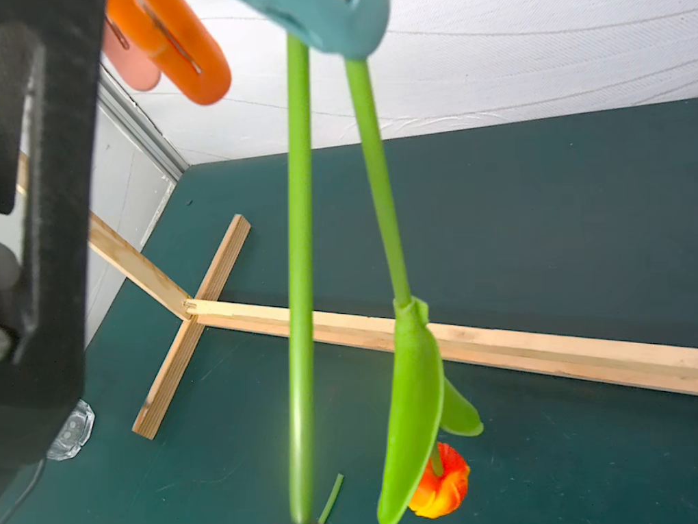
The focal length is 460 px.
(1) I'm trying to tell which is farther from the camera, point [503, 253] or point [442, 176].
A. point [503, 253]
B. point [442, 176]
Solution: B.
(2) Given 21 cm, is point [217, 432] nearer the camera than that?
A. Yes
B. No
Solution: B.
(3) What is the depth value of point [31, 197]?
A. 3.6 cm
B. 7.0 cm
Solution: B.
(4) Please tell me whether point [125, 118] or point [55, 185] is farther from the camera.
A. point [55, 185]
B. point [125, 118]
Solution: B.
(5) How far is point [243, 510] from where the picture was taken?
A. 66.1 cm
B. 38.0 cm
C. 115.0 cm
D. 21.9 cm
Solution: B.
(6) What distance separates point [442, 176] from point [31, 197]?
A. 48.0 cm
B. 84.7 cm
Solution: A.
(7) Roughly how far is point [55, 185] from point [125, 118] in the actual scene?
A. 46.7 cm
B. 71.2 cm
Solution: B.
